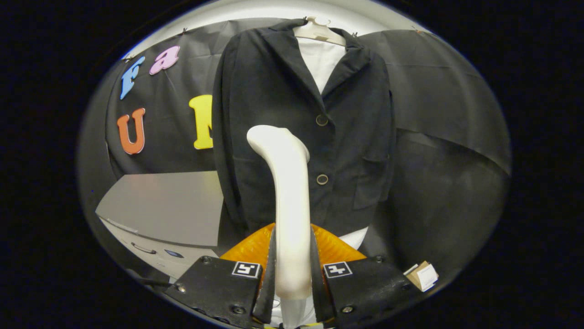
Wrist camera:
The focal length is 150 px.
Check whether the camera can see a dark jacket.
Yes.
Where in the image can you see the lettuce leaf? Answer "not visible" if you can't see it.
not visible
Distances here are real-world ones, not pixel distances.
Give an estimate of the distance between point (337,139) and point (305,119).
I get 0.080 m.
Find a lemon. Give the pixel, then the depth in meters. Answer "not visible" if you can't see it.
not visible
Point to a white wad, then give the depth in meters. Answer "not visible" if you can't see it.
not visible
